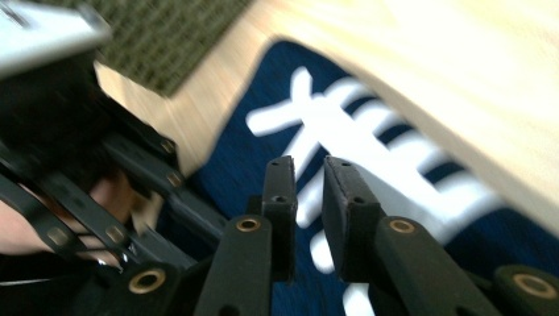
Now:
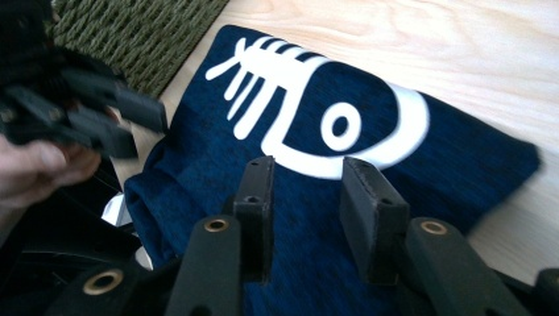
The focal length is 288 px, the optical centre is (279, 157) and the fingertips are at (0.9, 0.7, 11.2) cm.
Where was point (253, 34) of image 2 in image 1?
[324, 70]
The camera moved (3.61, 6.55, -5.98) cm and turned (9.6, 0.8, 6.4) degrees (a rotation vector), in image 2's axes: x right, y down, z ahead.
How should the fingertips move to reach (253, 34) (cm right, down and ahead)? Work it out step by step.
In image 1: (324, 70)
Lens distortion: small
With the camera's turn undone = (324, 70) rotated by (-9.6, -0.8, -6.4) degrees = (311, 117)
Disparity in y = 117 − 34 = 83 px
Pixels from centre = 117 − 157 = -40 px
Depth = (focal length × move down − pixels from centre × move ahead) ÷ disparity = (288 × 6.55 − (-40) × (-5.98)) ÷ 83 = (1886.4 − 239.2) ÷ 83 = 1647.2 ÷ 83 = 19.8 cm
Right of the camera = (x − centre x) × depth ÷ focal length = (253 − 279) × 19.8 ÷ 288 = -1.8 cm
Down from the camera = (y − centre y) × depth ÷ focal length = (34 − 157) × 19.8 ÷ 288 = -8.5 cm
From the fingertips = (right, down, depth) − fingertips = (-1.8, -8.5, 19.8) − (0.9, 0.7, 11.2) = (-2.7, -9.2, 8.6) cm
If I closed now, would that point be between the fingertips? no
